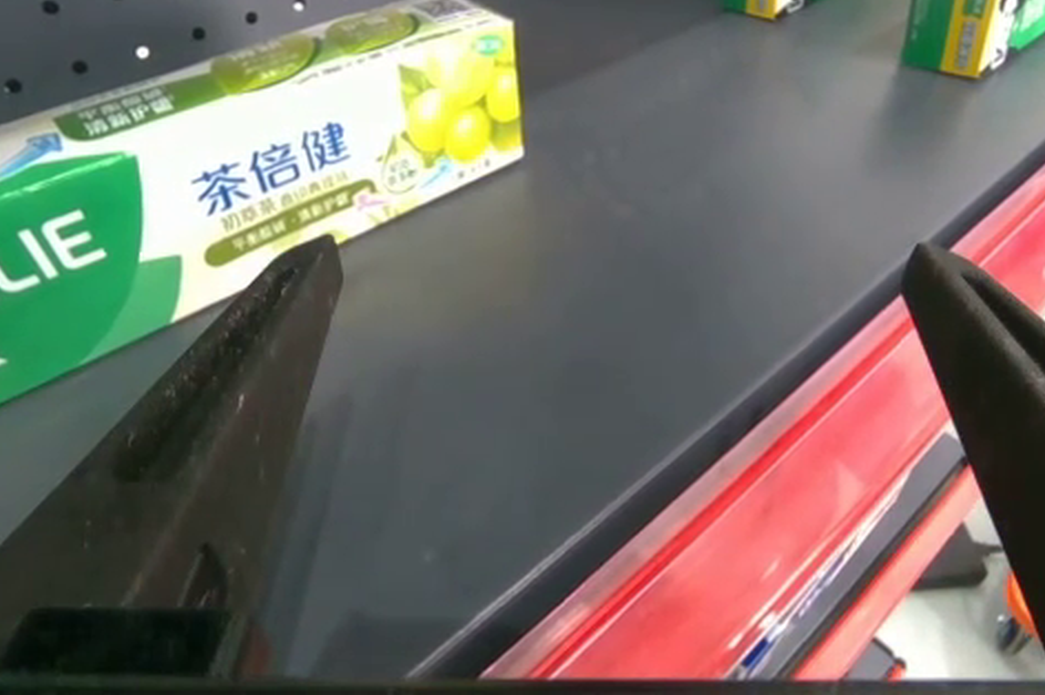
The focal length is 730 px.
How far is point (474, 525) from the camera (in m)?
0.16
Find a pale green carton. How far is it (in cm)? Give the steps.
Position in the image: (189, 187)
Opposite edges: (129, 86), (209, 304)
Size in the image = √((209 - 129)² + (304 - 86)²) = 232 px
True size ≈ 6.2 cm
Depth = focal length × true size / size in the image = 730 × 6.2 / 232 = 19.5 cm
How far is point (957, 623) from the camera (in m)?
1.03
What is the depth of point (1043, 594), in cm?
8.6
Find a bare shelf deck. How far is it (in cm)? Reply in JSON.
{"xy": [632, 317], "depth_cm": 20.4}
